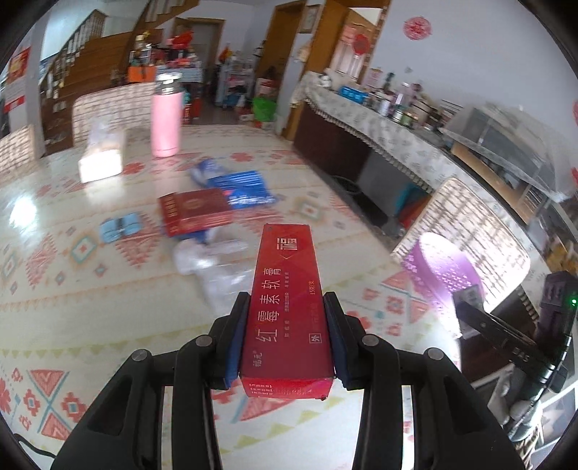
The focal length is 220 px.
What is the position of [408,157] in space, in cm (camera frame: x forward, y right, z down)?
(92.3, 59.6, -41.0)

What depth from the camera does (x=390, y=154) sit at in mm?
1007

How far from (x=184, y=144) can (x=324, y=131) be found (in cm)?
120.2

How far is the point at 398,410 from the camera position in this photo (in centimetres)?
4.3

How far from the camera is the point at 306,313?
0.348 feet

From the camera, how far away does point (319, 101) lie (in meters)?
1.336

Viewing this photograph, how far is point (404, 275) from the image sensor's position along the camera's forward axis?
331mm

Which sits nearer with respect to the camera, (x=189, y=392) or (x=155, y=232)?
(x=189, y=392)

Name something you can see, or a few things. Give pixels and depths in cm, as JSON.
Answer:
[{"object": "long red cardboard carton", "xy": [287, 307], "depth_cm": 10.9}]

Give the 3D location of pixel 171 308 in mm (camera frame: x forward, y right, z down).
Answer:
(205, -123, 72)

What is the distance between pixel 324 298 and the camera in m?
0.114

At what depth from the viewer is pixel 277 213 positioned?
14.08 inches

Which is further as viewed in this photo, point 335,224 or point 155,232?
point 335,224

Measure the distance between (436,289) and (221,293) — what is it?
0.331 m

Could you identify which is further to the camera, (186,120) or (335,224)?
(186,120)

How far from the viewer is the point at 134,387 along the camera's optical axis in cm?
4.8

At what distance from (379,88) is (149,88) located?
169.0 centimetres

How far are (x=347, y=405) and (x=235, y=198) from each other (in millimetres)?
309
